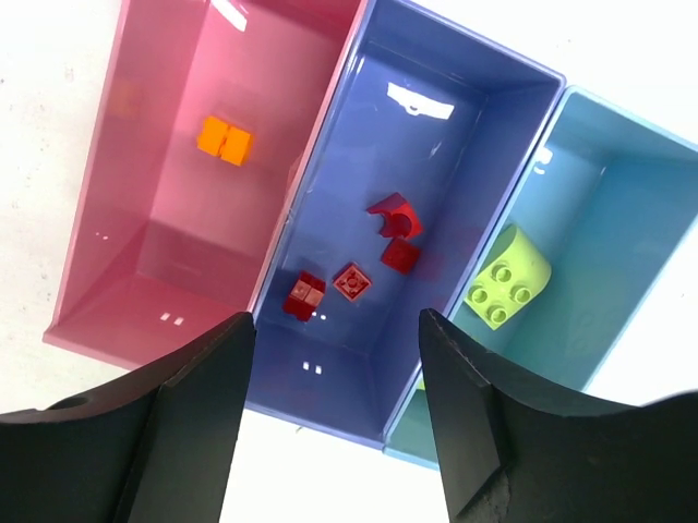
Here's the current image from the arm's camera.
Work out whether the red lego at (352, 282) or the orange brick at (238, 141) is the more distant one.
The red lego is further away.
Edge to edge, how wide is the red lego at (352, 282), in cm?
Maybe 1.6 centimeters.
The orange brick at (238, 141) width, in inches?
Probably around 0.5 inches.
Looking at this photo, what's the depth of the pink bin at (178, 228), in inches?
About 9.0 inches from the camera.
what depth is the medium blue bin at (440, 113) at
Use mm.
About 216 millimeters.
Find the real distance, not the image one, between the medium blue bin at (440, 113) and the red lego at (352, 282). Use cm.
Best guess: 9.9 centimeters.
